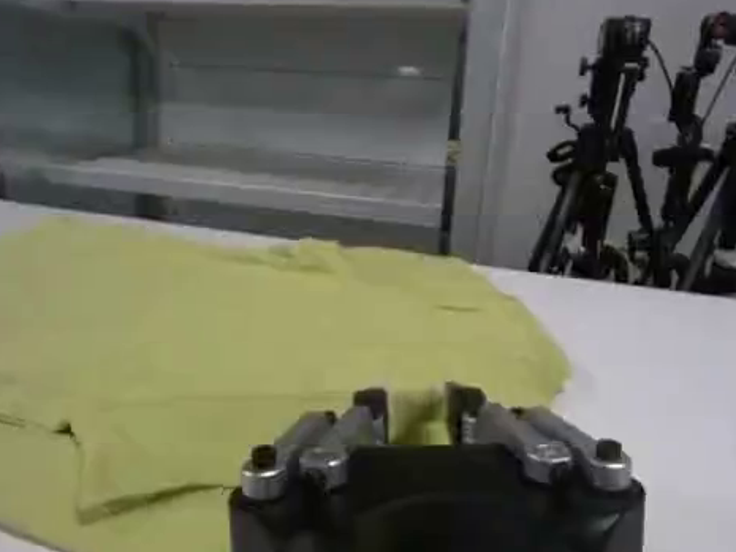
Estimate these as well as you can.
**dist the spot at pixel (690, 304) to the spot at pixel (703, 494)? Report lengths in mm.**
Around 239 mm.

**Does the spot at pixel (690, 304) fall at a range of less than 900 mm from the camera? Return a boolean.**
True

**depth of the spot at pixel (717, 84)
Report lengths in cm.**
Around 103.6 cm.

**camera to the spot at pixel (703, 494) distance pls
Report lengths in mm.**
Around 217 mm.

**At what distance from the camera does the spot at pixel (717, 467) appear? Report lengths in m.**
Around 0.233 m.

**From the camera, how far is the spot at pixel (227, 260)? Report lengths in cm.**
Around 47.5 cm.

